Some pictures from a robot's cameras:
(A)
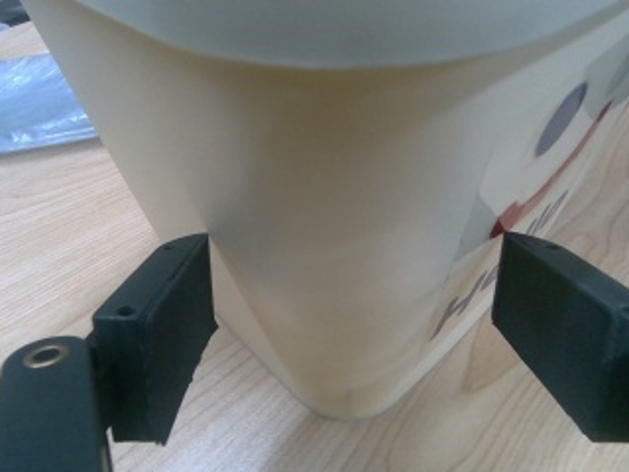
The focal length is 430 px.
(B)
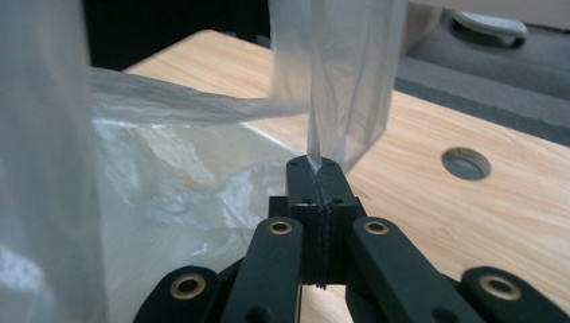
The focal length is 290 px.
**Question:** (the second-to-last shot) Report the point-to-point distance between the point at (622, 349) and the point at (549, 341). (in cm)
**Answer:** That's roughly 1.6 cm.

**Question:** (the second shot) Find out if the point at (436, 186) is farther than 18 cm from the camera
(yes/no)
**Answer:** Yes

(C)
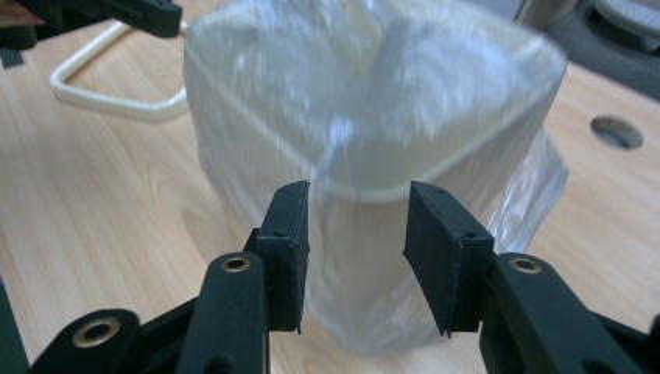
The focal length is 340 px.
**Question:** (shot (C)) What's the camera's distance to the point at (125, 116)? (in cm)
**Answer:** Depth: 34.8 cm.

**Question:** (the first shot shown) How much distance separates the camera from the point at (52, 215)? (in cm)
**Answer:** It's about 22.3 cm away.

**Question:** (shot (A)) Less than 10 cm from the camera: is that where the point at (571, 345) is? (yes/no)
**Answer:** Yes

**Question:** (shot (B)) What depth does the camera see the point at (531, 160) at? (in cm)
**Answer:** Roughly 31.4 cm from the viewpoint.

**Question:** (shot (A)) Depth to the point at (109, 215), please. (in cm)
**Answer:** Depth: 22.1 cm.

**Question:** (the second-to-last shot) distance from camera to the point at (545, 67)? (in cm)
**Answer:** Somewhere near 137.6 cm.

